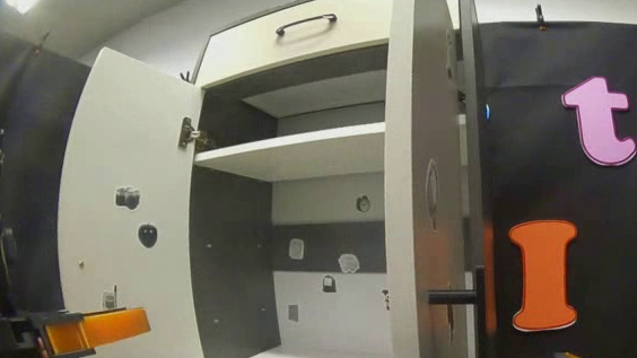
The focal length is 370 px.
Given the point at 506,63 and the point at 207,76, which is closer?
the point at 207,76

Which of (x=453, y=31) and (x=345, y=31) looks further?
(x=345, y=31)

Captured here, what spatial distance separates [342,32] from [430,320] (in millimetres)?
520

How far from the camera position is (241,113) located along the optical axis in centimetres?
78.4

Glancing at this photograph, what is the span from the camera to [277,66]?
61.4cm

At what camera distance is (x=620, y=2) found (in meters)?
1.152

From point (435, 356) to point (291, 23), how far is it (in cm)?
62.8

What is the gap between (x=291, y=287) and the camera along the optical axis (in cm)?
78.6

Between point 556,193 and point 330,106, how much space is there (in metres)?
0.591

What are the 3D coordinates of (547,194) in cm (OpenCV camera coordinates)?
(54.8, 3.5, 74.8)

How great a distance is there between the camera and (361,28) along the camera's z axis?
54.5 cm

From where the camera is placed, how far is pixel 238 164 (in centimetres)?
68.3

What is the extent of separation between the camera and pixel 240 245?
750mm

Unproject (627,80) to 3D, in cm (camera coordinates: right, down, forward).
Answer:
(79.1, -34.9, 68.7)

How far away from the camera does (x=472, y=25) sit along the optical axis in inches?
18.33

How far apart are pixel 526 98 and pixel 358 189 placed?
52.9 centimetres

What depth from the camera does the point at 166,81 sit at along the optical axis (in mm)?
626

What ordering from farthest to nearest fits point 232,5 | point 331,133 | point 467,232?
point 232,5 > point 331,133 > point 467,232

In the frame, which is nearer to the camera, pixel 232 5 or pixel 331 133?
pixel 331 133

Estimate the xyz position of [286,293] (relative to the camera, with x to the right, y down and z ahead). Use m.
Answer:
(-0.086, 0.284, 0.791)

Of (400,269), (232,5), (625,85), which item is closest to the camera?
(400,269)

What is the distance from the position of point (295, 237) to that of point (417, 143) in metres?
0.631

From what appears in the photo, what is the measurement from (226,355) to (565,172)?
0.916 m
